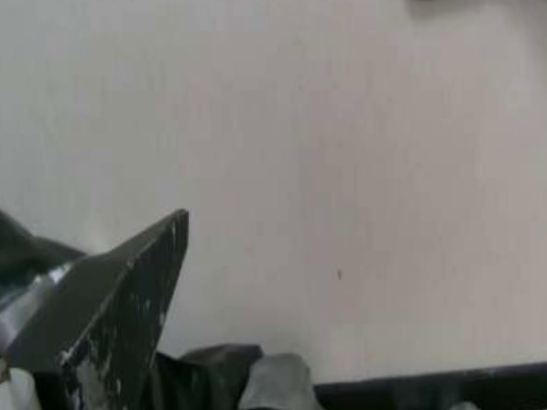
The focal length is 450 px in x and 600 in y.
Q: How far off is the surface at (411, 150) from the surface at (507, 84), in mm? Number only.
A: 96
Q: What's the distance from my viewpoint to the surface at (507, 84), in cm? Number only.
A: 38.4
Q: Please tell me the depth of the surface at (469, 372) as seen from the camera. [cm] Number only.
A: 50.1
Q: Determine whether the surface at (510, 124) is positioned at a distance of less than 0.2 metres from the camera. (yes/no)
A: No
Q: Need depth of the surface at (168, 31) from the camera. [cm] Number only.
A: 41.1
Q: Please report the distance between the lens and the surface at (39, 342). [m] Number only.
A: 0.082
